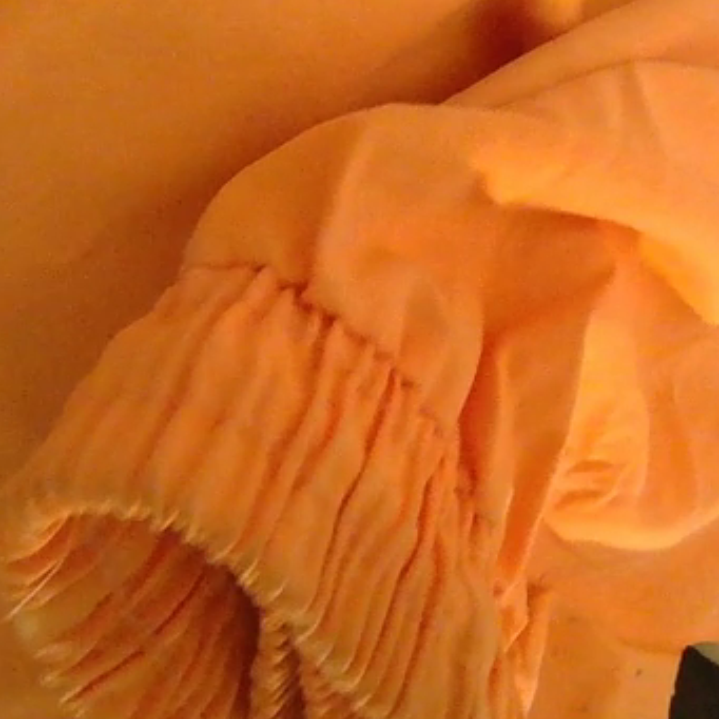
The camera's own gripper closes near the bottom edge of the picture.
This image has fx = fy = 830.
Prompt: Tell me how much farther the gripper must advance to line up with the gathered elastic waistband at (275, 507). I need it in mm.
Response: 12

